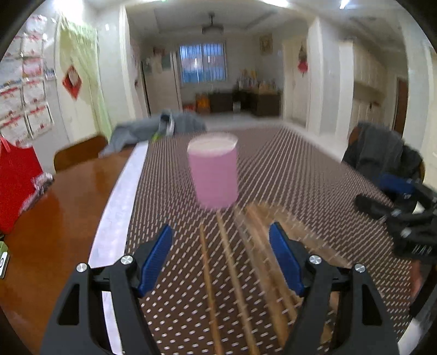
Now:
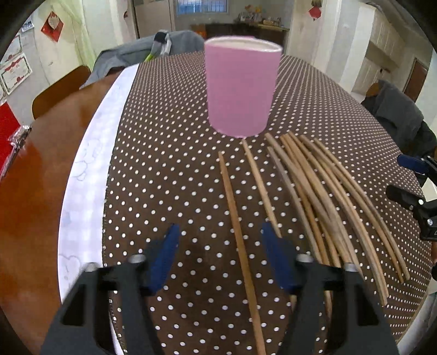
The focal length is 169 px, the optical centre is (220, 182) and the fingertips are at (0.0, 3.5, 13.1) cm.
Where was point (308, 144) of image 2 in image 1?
[266, 209]
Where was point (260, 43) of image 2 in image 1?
[224, 141]
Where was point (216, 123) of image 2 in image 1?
[201, 200]
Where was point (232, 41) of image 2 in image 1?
[204, 143]
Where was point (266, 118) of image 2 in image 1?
[238, 192]
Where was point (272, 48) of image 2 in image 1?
[231, 145]
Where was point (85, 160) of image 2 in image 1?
[109, 219]
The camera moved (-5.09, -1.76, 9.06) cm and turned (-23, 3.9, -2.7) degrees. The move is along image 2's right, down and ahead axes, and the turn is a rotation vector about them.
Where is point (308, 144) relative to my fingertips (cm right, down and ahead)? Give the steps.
Match in image 1: (266, 209)
Lens distortion: too large to triangulate
Depth: about 19.3 cm
Right of the camera: about 11.5 cm
Down from the camera: about -5.0 cm
From the fingertips = (right, down, depth) - fingertips = (11.5, -5.0, 19.3) - (0.0, 3.5, 13.1) = (11.5, -8.5, 6.2) cm
Would the fingertips close on that exact spot? no
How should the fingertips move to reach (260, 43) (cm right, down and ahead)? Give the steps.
Match in image 1: (224, 141)
Lens distortion: too large to triangulate
Depth: about 14.6 cm
Right of the camera: about 4.9 cm
Down from the camera: about -16.8 cm
From the fingertips = (right, down, depth) - fingertips = (4.9, -16.8, 14.6) - (0.0, 3.5, 13.1) = (4.9, -20.3, 1.5) cm
Would the fingertips close on that exact spot? no
